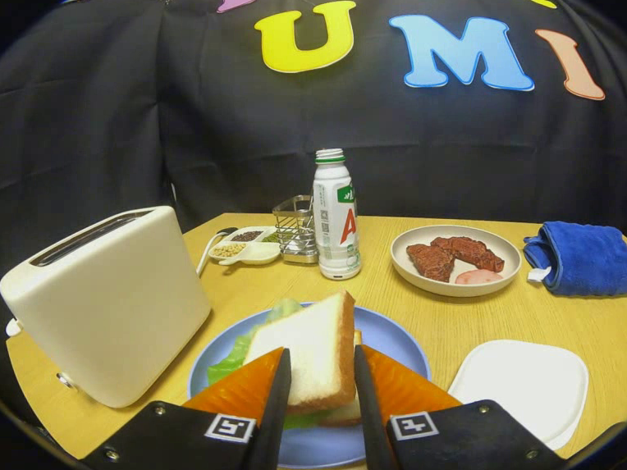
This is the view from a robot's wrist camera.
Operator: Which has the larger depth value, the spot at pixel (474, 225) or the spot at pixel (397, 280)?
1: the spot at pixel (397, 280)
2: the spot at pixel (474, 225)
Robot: 2
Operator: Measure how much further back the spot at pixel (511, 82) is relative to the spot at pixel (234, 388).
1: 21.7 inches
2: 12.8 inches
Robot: 2
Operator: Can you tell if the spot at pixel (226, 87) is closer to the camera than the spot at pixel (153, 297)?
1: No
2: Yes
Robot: 1
